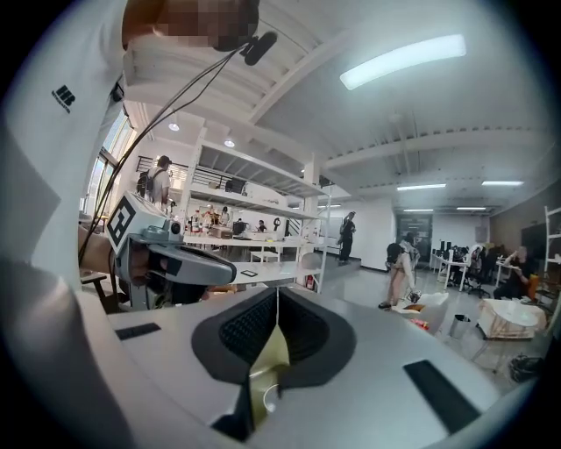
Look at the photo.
Point x=207, y=222 appears at a camera distance of 1.10 metres.
The distance from the camera to point x=367, y=165 is 2.76 metres.
The front-to-back separation from point x=209, y=218 back to point x=396, y=175 is 1.69 metres.
As for point x=324, y=172 and point x=271, y=168, the farther away is point x=324, y=172.
In camera coordinates, point x=365, y=229 has a depth of 4.99 metres.
